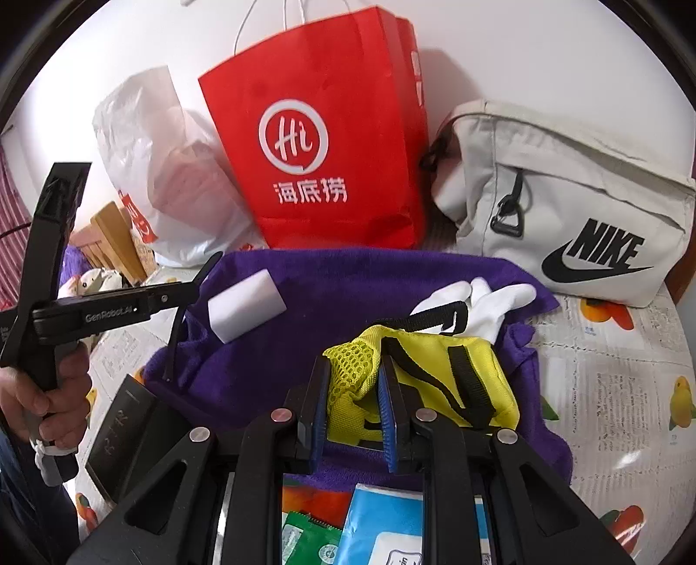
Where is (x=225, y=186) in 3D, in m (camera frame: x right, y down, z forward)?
(-0.189, -0.161, 0.337)

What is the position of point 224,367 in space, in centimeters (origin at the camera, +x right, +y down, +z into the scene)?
(-13.1, 7.2, 24.3)

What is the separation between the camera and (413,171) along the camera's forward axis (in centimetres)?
24.1

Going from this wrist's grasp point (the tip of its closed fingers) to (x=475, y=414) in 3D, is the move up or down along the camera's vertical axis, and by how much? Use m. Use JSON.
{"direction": "down", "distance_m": 0.021}

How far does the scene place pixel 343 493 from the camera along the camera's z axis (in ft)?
0.498

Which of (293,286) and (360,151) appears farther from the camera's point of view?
(293,286)

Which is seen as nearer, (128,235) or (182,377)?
(182,377)

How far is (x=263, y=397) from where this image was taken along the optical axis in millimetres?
214

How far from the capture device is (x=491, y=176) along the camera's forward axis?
0.692 ft

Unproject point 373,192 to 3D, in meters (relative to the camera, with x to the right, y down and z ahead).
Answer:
(0.020, -0.104, 0.255)

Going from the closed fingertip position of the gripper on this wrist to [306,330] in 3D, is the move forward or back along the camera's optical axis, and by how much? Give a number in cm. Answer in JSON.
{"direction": "forward", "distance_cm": 13.0}

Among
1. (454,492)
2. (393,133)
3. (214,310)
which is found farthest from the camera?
(214,310)

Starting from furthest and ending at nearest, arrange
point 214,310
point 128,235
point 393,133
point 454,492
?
1. point 128,235
2. point 214,310
3. point 393,133
4. point 454,492

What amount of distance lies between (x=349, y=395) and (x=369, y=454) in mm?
99

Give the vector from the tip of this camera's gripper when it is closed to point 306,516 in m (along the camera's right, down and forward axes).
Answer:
(-0.035, 0.121, 0.011)

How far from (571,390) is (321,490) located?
0.219 metres

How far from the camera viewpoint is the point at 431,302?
205 mm

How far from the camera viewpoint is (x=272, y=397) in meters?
0.213

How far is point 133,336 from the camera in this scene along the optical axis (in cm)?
31.0

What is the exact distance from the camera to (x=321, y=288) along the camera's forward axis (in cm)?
29.3

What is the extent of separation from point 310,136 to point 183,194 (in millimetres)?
200

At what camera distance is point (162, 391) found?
0.629 ft

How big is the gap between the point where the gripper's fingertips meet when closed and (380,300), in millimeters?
142

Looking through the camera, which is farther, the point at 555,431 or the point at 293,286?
the point at 293,286

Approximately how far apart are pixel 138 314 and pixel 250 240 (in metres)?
0.283

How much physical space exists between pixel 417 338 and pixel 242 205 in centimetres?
34.1
